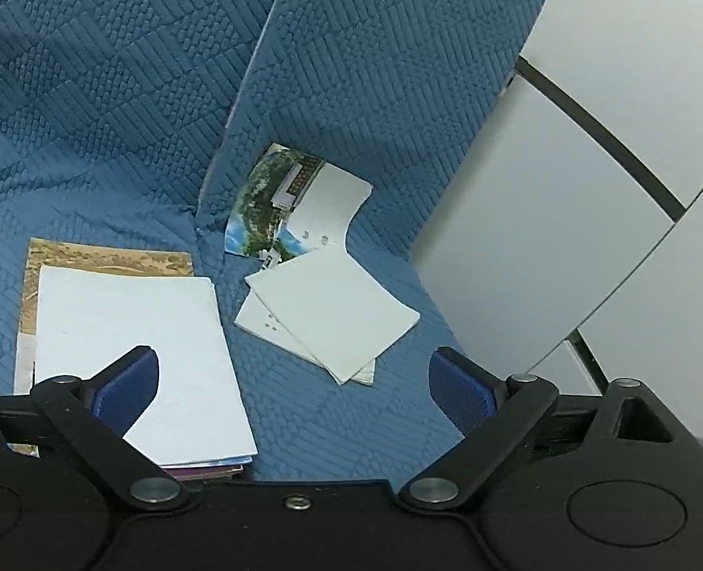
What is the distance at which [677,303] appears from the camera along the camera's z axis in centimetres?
52.9

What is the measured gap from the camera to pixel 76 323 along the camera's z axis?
365 mm

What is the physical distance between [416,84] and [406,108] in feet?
0.121

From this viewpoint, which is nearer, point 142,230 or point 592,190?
point 142,230

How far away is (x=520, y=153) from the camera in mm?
716

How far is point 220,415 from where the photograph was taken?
14.94 inches

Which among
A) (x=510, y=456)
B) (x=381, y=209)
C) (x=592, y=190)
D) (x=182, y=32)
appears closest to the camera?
(x=510, y=456)

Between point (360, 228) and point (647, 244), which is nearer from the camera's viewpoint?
point (647, 244)

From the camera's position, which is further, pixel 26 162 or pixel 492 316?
pixel 492 316

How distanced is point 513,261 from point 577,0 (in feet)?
1.446

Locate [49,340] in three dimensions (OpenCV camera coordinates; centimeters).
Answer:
(-24.9, 5.3, 33.9)

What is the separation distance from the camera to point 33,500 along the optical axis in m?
0.050

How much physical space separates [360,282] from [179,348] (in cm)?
33.1

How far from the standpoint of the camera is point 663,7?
1.591 ft

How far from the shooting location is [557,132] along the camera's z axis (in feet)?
2.175

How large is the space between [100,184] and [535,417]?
605 millimetres

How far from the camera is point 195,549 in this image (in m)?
0.050

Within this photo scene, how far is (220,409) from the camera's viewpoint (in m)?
0.383

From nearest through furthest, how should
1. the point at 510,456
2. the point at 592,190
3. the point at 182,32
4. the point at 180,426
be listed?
the point at 510,456
the point at 180,426
the point at 182,32
the point at 592,190

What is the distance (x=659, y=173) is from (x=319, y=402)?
0.533m

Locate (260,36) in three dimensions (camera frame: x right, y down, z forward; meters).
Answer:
(-0.099, -0.284, 0.485)

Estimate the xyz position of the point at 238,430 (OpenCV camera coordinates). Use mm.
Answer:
(-91, 122, 378)

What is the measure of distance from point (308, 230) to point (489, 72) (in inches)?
13.89
